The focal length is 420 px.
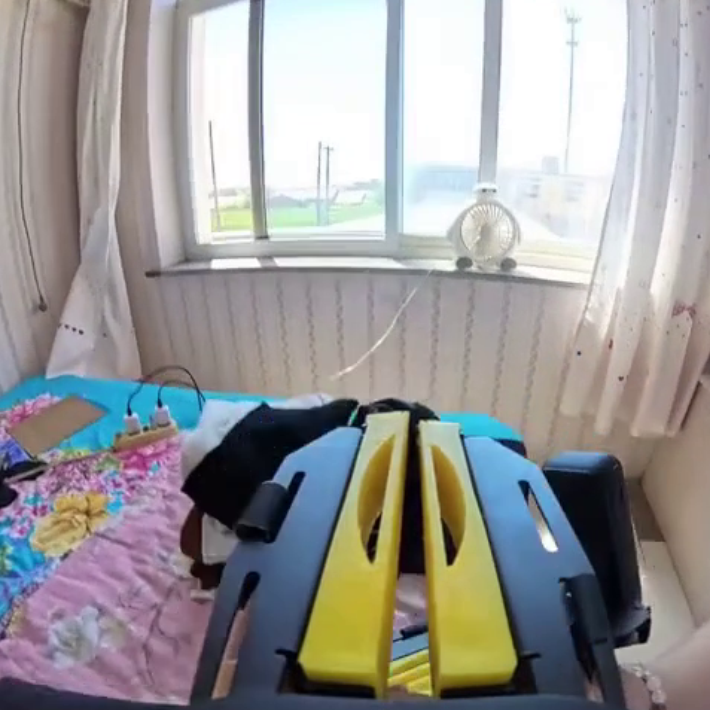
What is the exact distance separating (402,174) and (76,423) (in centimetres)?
156.8

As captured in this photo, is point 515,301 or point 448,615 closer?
point 448,615

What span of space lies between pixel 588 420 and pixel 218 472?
157.7cm

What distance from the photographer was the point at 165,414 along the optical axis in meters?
1.215

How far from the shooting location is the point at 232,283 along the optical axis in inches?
74.31

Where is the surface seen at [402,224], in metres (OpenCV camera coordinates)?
(0.195, -0.572, 1.781)

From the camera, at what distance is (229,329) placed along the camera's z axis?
1.975 m

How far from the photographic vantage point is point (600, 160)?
1386 millimetres

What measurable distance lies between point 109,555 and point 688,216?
1.861m

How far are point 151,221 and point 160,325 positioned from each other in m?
0.525

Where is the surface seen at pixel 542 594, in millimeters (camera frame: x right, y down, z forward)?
(33, 43, 62)

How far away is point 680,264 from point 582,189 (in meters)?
0.517

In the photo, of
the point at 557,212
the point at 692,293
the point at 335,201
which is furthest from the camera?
the point at 335,201

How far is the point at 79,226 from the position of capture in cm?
188.0

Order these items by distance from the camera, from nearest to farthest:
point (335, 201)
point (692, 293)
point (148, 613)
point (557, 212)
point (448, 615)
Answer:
1. point (448, 615)
2. point (148, 613)
3. point (692, 293)
4. point (557, 212)
5. point (335, 201)

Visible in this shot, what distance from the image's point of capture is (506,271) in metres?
1.501

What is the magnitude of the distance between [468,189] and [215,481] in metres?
1.500

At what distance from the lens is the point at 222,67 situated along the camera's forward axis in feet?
5.777

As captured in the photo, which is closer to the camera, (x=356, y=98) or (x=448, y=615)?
(x=448, y=615)

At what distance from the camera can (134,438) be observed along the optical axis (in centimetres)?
115.3

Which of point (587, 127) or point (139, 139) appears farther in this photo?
point (139, 139)

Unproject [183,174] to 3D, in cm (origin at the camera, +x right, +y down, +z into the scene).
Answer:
(-86.8, -90.5, 194.5)

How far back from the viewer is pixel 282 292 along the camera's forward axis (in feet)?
5.978
